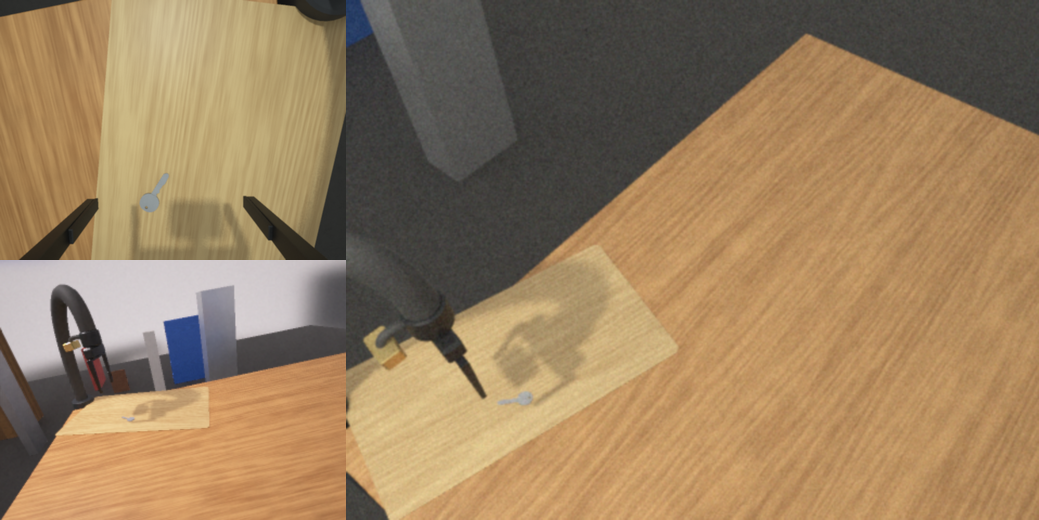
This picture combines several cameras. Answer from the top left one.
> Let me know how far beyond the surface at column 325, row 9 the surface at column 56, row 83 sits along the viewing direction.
About 3.9 cm.
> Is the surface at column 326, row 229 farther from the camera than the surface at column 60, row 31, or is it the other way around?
The surface at column 326, row 229.
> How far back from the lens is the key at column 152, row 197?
About 26.3 cm.
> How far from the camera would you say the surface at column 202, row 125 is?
About 25.3 cm.
